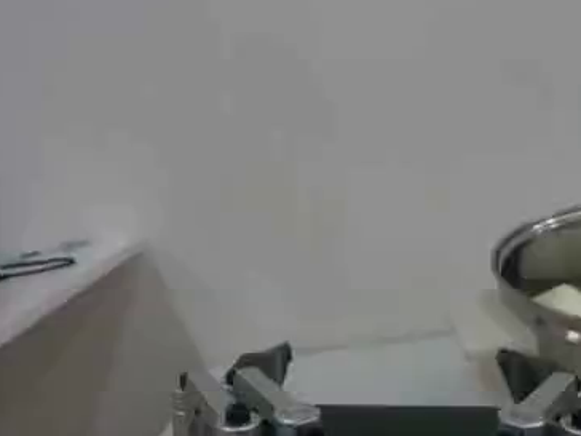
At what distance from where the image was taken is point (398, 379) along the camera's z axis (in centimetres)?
66.6

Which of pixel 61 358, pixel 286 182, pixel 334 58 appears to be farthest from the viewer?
pixel 61 358

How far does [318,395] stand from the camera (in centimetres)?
68.1

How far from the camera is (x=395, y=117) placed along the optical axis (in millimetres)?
695

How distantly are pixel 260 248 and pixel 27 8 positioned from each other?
452mm

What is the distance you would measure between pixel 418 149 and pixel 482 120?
0.302 ft

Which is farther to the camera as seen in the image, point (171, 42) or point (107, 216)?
point (107, 216)

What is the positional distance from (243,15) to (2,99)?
0.377m

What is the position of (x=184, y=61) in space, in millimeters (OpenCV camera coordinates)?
(-139, -211, 743)

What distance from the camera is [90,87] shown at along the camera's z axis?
785 millimetres

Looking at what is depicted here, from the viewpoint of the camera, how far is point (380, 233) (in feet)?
2.431

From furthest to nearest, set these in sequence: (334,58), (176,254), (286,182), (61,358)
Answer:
(61,358), (176,254), (286,182), (334,58)

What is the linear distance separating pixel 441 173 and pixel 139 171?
0.432 m

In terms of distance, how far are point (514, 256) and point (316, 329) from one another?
443mm

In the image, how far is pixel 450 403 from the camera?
0.589 metres

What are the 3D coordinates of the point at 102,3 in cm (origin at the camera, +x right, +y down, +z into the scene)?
(-24.6, -28.6, 75.0)

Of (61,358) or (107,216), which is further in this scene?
(61,358)

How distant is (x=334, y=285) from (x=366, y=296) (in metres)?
0.050

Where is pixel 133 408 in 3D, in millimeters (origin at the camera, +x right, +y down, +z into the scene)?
(-257, 317, 919)

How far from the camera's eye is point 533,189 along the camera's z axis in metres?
0.674

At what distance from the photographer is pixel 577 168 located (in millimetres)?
654

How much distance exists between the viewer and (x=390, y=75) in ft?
2.240

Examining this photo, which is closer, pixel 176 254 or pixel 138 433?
pixel 176 254
